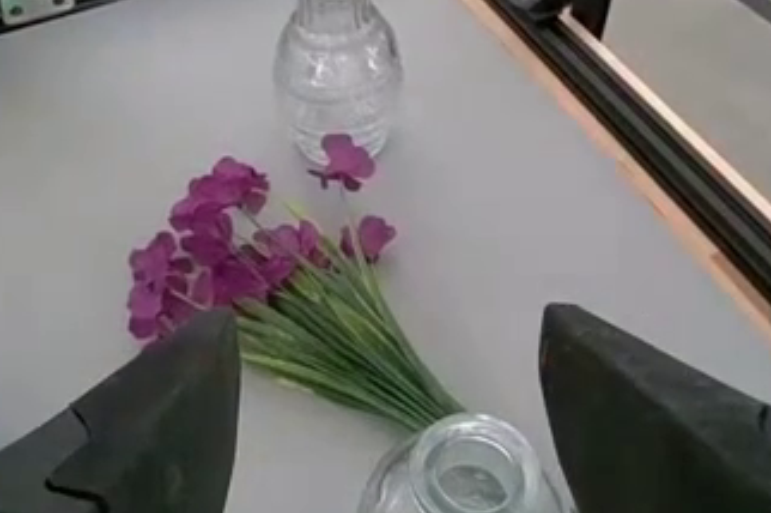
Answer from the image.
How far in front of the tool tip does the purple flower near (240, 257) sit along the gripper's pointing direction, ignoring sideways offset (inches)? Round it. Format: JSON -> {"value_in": 11}
